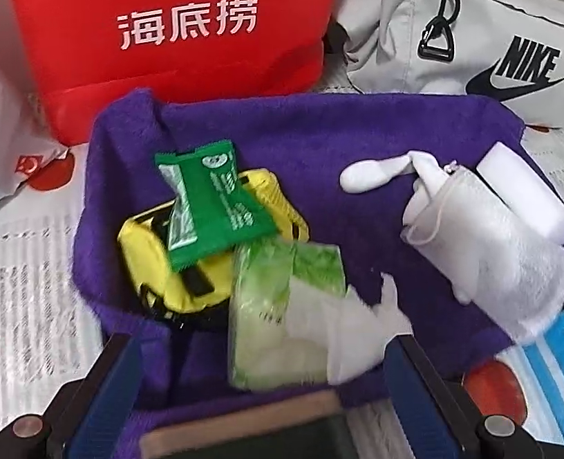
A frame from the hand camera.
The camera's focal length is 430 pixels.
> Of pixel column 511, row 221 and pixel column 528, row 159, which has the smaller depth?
Pixel column 511, row 221.
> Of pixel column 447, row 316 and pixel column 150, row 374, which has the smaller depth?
Pixel column 150, row 374.
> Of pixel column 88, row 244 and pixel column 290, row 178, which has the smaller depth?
Pixel column 88, row 244.
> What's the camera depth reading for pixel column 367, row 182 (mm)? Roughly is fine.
283 mm.
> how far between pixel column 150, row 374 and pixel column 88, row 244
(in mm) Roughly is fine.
77 mm.
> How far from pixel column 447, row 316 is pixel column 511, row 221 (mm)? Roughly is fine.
74 mm.
